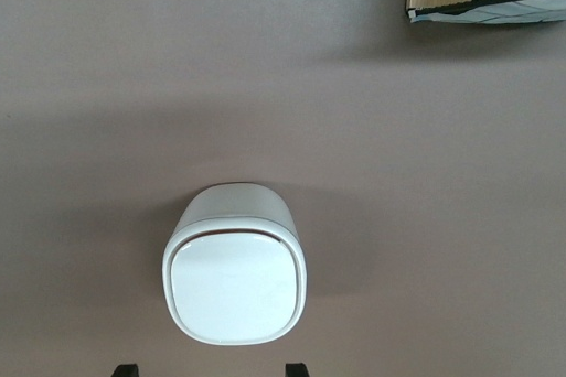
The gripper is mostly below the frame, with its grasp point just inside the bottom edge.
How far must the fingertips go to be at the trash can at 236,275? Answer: 0.229 m
